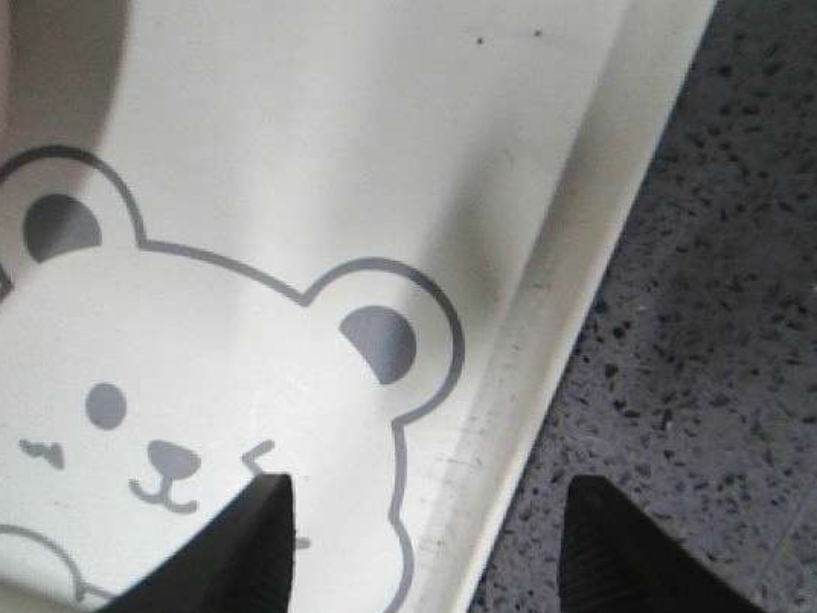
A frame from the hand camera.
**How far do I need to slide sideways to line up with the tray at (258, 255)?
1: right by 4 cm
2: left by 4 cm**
2

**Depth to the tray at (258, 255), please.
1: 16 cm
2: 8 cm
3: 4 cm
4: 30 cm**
1

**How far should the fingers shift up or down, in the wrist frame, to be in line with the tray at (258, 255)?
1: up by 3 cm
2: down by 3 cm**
1

